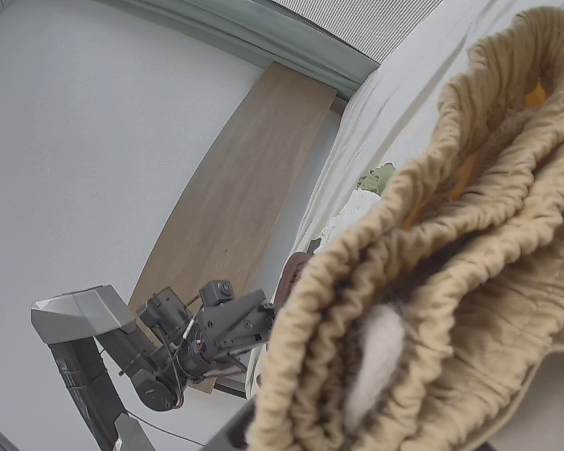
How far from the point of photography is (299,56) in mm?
1176

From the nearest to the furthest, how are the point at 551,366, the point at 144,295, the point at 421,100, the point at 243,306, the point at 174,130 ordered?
the point at 551,366, the point at 243,306, the point at 421,100, the point at 144,295, the point at 174,130

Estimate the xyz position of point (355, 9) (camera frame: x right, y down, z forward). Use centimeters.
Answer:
(27.9, -97.0, 94.4)

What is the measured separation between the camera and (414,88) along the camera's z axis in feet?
1.78

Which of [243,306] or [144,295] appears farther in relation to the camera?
[144,295]

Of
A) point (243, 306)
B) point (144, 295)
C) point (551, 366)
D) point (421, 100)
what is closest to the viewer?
point (551, 366)

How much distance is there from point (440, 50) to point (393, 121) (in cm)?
21.8

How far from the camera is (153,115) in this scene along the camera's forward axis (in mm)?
1147

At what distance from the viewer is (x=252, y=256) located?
1.03 meters

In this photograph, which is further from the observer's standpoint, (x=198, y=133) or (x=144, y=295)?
(x=198, y=133)

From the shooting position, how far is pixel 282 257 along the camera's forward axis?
106.5 centimetres

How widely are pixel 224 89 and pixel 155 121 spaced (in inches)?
14.93

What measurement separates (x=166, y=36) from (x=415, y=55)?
1.32 metres

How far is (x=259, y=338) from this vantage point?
1.091ft

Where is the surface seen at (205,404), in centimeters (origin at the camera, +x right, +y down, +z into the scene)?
(-29.8, 63.4, 86.2)

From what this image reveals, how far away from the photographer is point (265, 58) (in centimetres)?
126.4

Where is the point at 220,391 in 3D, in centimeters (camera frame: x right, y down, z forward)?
(-24.5, 59.2, 88.7)

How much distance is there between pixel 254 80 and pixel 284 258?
954 mm

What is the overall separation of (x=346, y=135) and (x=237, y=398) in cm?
107.8

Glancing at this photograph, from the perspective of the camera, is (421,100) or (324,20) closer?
(421,100)

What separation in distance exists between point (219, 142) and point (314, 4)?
794 millimetres

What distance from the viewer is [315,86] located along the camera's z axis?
1293mm

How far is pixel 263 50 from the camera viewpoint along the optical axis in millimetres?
1213
